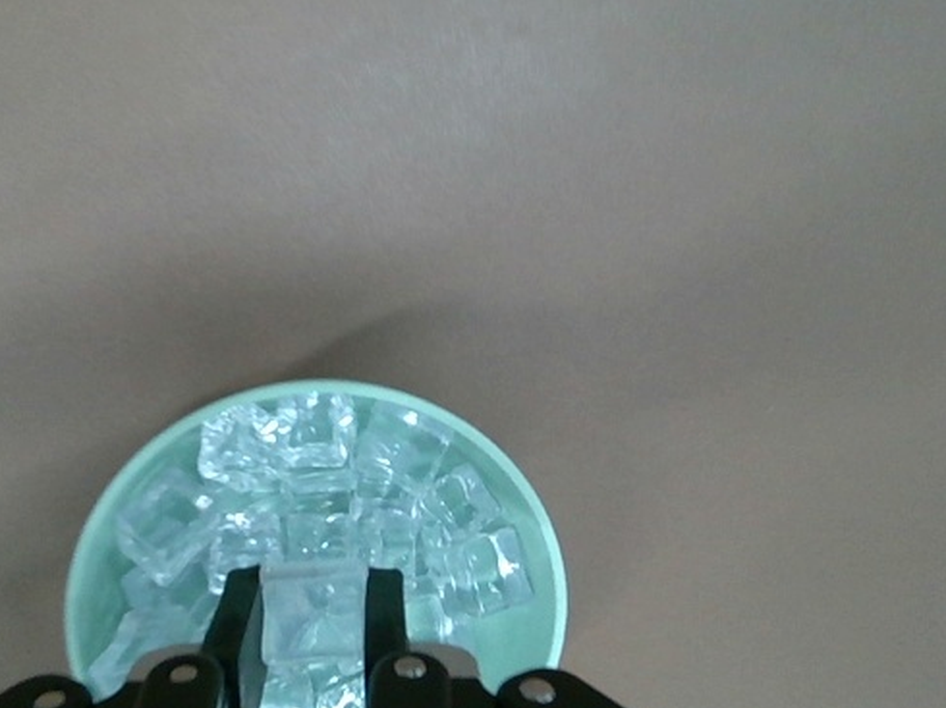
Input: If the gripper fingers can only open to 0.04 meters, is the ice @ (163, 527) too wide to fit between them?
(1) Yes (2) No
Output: 2
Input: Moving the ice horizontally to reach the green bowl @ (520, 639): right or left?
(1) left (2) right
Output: 2
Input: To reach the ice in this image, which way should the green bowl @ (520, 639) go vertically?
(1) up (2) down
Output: 1
